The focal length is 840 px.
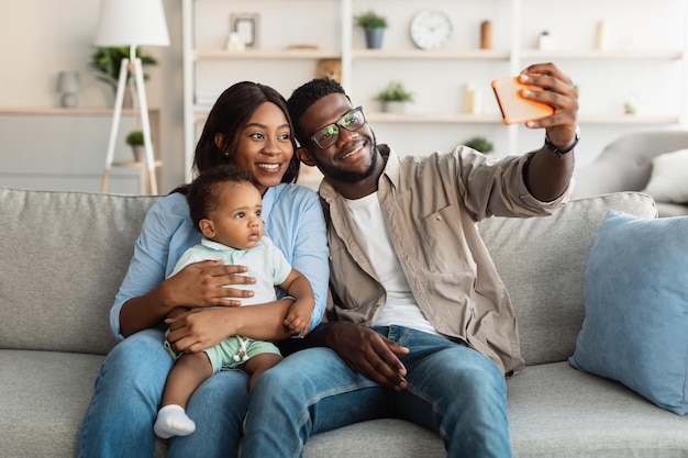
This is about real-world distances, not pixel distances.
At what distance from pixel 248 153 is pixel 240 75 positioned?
4.23m

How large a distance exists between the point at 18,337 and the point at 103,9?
3.26 m

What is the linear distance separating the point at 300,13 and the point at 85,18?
61.7 inches

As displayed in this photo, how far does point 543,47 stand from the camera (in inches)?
229

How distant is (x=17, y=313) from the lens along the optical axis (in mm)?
2172

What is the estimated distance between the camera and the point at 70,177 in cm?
571

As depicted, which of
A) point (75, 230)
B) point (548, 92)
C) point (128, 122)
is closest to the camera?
point (548, 92)

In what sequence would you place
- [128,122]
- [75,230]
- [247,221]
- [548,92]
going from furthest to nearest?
[128,122] > [75,230] > [247,221] > [548,92]

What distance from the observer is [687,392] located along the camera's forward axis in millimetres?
1673

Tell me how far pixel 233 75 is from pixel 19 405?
4.59 meters

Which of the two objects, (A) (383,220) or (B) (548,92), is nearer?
(B) (548,92)

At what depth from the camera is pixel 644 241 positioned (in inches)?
70.2

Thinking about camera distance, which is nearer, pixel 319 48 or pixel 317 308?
pixel 317 308

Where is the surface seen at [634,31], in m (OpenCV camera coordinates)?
(2.07, -1.41, 5.95)

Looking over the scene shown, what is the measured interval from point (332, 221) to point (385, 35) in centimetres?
421

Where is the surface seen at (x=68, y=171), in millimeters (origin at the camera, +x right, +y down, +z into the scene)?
(-1877, -390, 5691)

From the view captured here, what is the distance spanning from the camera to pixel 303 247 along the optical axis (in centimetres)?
196

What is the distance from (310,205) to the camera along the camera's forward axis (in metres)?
2.01

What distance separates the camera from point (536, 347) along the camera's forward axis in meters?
2.05

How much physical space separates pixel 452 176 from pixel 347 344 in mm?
478

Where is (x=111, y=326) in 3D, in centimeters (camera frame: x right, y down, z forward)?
(-54, 23, 194)

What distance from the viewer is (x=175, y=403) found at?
1.63m

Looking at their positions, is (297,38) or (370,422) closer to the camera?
(370,422)
